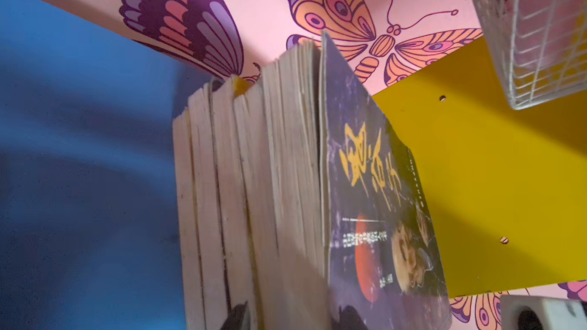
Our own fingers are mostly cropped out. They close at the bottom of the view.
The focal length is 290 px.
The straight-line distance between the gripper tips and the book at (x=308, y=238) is 1.1 inches.
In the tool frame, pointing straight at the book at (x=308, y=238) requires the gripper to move up.
